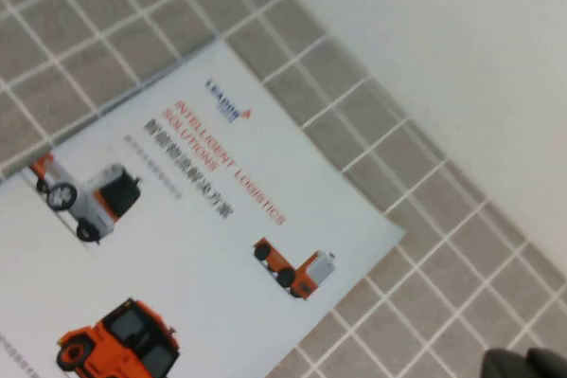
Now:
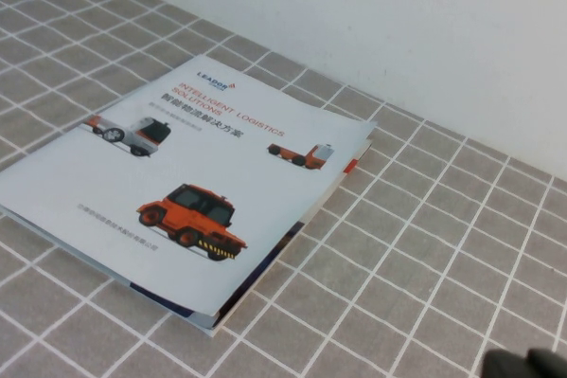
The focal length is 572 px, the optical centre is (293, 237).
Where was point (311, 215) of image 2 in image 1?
[280, 363]
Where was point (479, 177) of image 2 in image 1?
[515, 317]
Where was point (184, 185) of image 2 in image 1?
[129, 300]
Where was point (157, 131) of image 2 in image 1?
[122, 193]
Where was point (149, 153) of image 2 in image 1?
[99, 237]
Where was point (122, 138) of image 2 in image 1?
[71, 205]
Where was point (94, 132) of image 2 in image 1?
[37, 188]
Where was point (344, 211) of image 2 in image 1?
[324, 358]
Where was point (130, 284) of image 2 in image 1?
out of view
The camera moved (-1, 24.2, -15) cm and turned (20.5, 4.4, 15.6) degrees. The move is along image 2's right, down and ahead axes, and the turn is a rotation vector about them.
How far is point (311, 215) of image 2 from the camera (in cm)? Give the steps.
Match in image 1: (280, 363)
Lens distortion: small
Without the rotation = (280, 363) rotated by (-20.5, -4.4, -15.6) degrees = (302, 610)
Parallax in y = 610 - 215 = 395 px
Pixels from centre = 610 - 237 = 373 px
Depth = (focal length * move down - pixels from centre * move ahead) / parallax = (572 * 24.2 - 373 * (-15)) / 395 = (13842.4 - (-5595)) / 395 = 19437.4 / 395 = 49.2 cm
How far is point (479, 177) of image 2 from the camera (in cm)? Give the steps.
Match in image 1: (515, 317)
Lens distortion: small
Without the rotation = (515, 317) rotated by (-20.5, -4.4, -15.6) degrees = (529, 473)
Parallax in y = 473 - 177 = 296 px
Pixels from centre = 473 - 237 = 236 px
Depth = (focal length * move down - pixels from centre * move ahead) / parallax = (572 * 24.2 - 236 * (-15)) / 296 = (13842.4 - (-3540)) / 296 = 17382.4 / 296 = 58.7 cm
